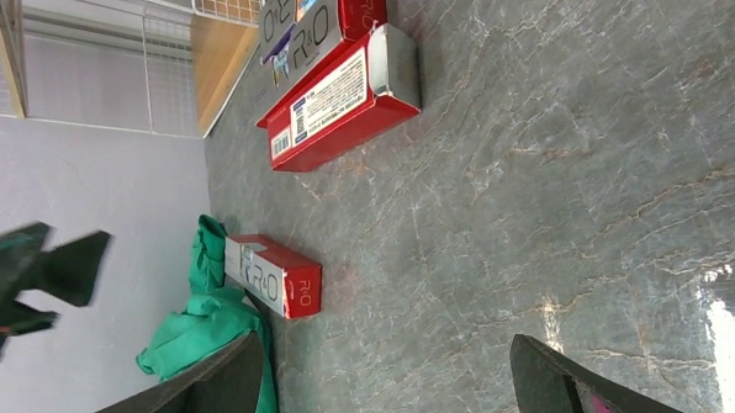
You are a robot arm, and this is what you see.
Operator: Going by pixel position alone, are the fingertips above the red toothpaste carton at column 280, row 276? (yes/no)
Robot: no
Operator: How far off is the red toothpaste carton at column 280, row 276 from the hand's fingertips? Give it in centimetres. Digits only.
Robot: 31.9
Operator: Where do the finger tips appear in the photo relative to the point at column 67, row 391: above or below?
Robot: above
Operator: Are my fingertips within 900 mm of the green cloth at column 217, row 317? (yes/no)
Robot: yes
